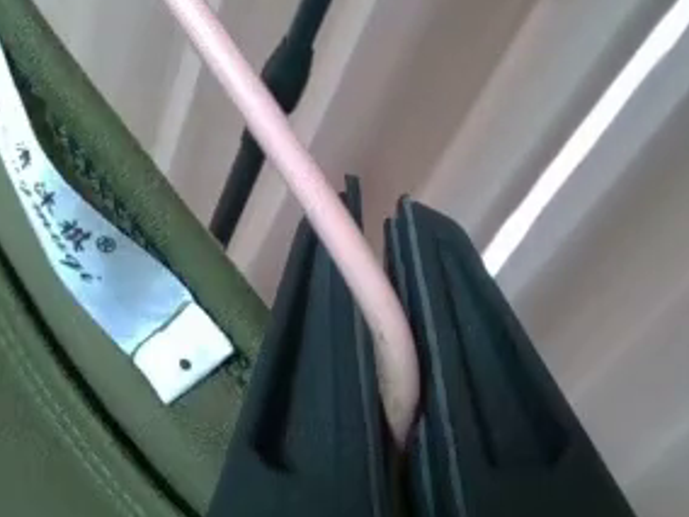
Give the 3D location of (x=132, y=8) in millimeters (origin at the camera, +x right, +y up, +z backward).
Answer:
(-240, 283, -885)

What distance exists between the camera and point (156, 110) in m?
0.94

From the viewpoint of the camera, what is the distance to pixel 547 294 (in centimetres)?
67.7

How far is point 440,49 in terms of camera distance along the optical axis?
0.64m

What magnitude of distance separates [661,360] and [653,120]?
19.7 centimetres

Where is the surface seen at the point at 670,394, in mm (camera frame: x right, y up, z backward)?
(263, -109, -639)

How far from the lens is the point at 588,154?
0.60 m

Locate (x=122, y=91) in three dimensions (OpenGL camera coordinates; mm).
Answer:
(-275, 208, -970)

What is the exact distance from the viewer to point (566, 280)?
2.166ft

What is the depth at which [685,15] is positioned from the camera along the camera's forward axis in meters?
0.51

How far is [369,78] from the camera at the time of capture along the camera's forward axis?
0.71 metres

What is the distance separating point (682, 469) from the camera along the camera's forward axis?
66.3cm

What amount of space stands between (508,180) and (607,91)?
0.380 feet

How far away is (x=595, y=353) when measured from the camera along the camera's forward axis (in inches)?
26.40
